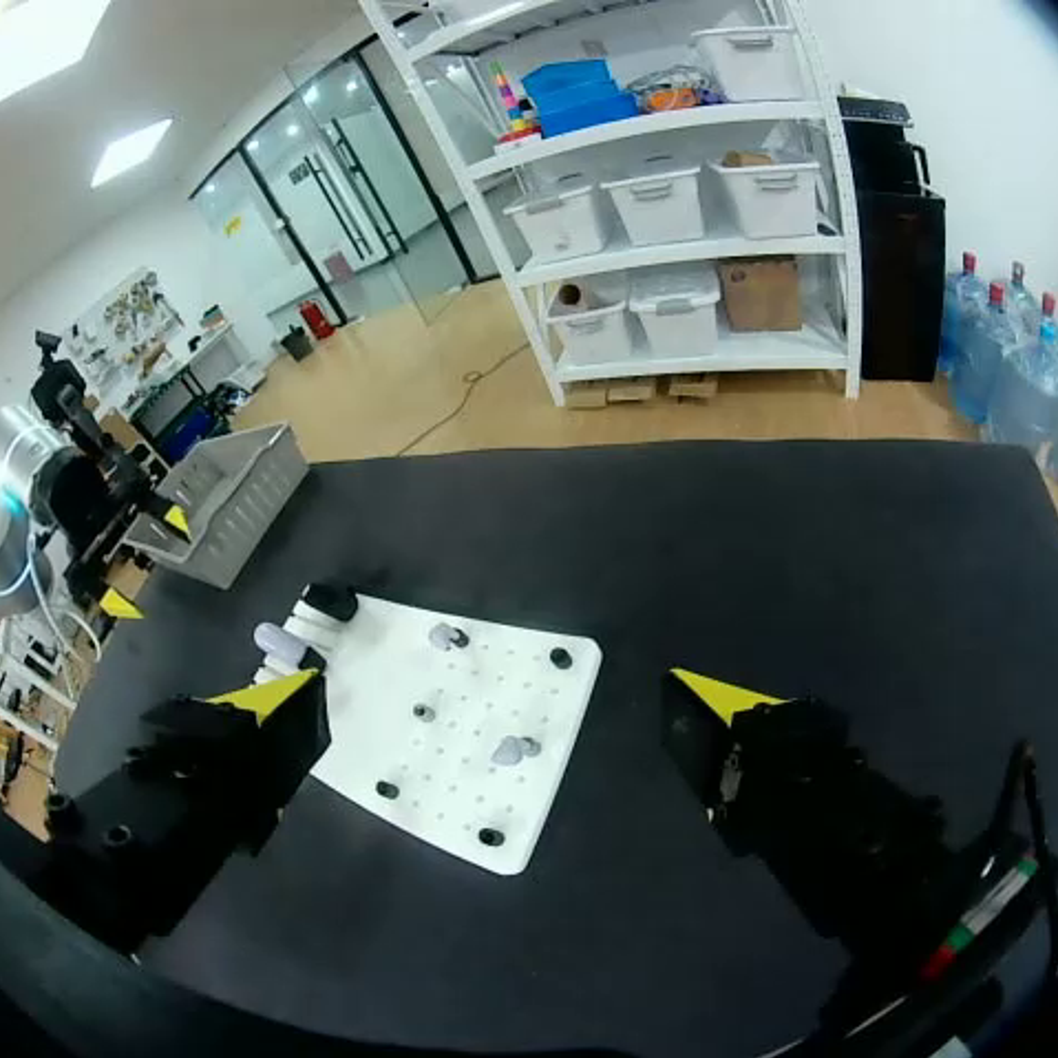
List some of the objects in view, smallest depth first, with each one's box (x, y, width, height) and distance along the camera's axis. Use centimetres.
white pegboard: [311, 596, 290, 279]; 27.7 cm
gray plastic basket: [124, 424, 185, 166]; 70.8 cm
white storage bin: [709, 159, 110, 80]; 90.2 cm
white storage bin: [601, 155, 104, 90]; 109.4 cm
white metal shelf: [517, 221, 329, 66]; 109.7 cm
white storage bin: [504, 174, 103, 87]; 125.5 cm
white metal shelf: [557, 314, 291, 68]; 129.5 cm
brown cardboard box: [720, 256, 82, 75]; 130.7 cm
white storage bin: [629, 263, 91, 95]; 133.2 cm
white storage bin: [546, 285, 88, 79]; 154.2 cm

